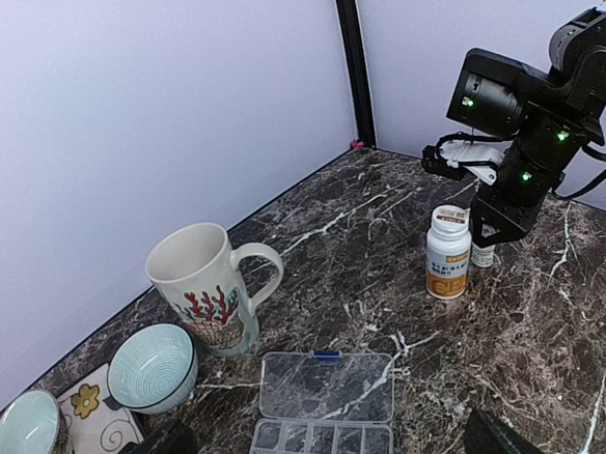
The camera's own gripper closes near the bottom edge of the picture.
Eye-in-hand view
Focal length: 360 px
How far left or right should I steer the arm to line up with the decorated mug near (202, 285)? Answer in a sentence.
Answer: Laterally, the decorated mug near (202, 285) lies away from the gripper tips by 11.6 centimetres left.
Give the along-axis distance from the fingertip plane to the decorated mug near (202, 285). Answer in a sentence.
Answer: Moving straight along its axis, the tool tip reaches the level of the decorated mug near (202, 285) after 21.4 centimetres.
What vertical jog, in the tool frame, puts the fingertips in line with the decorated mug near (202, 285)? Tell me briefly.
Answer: The gripper should go 7.2 centimetres down.
